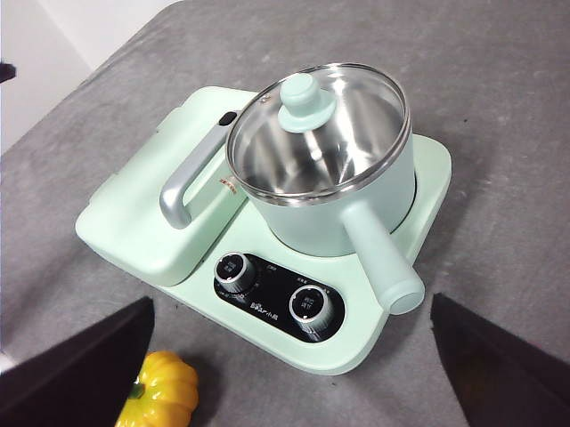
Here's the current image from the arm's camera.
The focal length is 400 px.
Question: My fingers need to get to the pumpkin at (163, 398). Left or right, up or down, forward or back, by how much each? Roughly is fine. Answer in a sentence.
Answer: To bring the fingertips to the pumpkin at (163, 398), the gripper must move 107 mm left, 193 mm down and 153 mm forward.

